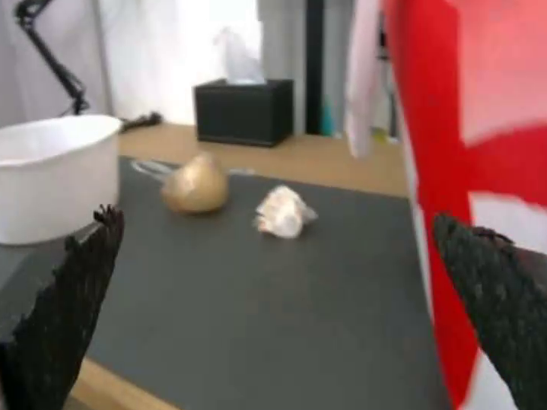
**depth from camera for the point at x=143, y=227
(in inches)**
19.5 in

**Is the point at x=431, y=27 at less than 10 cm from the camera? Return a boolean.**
false

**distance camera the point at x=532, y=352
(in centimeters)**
8.6 cm

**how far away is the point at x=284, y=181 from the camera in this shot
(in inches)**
24.2 in

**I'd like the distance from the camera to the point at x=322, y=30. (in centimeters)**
94.3 cm

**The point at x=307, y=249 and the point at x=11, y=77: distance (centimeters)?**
130.1 cm

